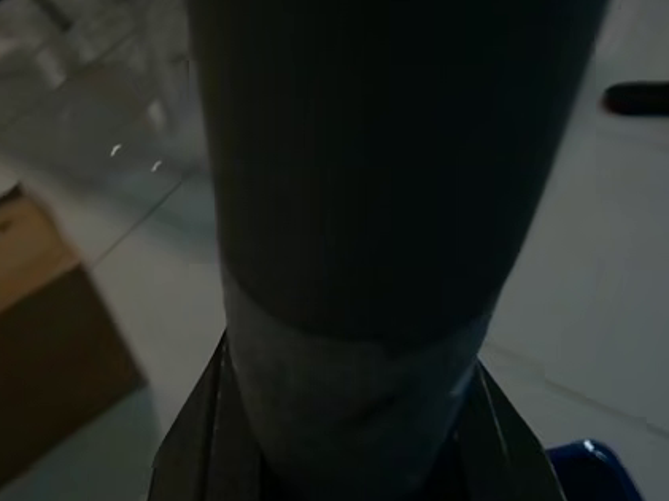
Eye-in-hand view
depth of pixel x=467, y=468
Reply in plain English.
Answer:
Pixel x=467, y=468 appears at a camera distance of 3 in.
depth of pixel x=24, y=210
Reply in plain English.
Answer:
Pixel x=24, y=210 appears at a camera distance of 33 in.
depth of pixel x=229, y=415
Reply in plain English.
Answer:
Pixel x=229, y=415 appears at a camera distance of 3 in.
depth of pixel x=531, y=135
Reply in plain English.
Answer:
Pixel x=531, y=135 appears at a camera distance of 2 in.
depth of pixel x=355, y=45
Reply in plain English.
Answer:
Pixel x=355, y=45 appears at a camera distance of 2 in.
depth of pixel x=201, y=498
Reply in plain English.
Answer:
Pixel x=201, y=498 appears at a camera distance of 3 in.
